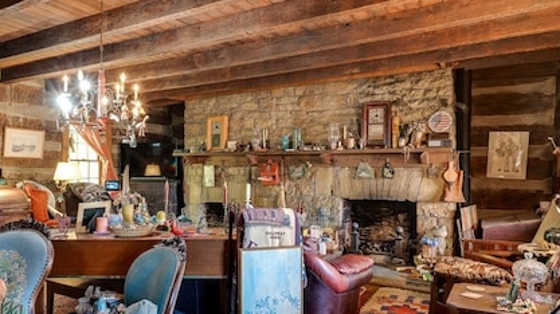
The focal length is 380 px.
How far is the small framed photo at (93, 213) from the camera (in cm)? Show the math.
Opposite edges: (76, 213), (110, 212)
Actual span ≈ 24.9 cm
Span in pixels = √((110 - 76)² + (213 - 212)²) = 34 px
Distance = focal length · actual span / span in pixels = 380 · 24.9 / 34 = 278.3 cm
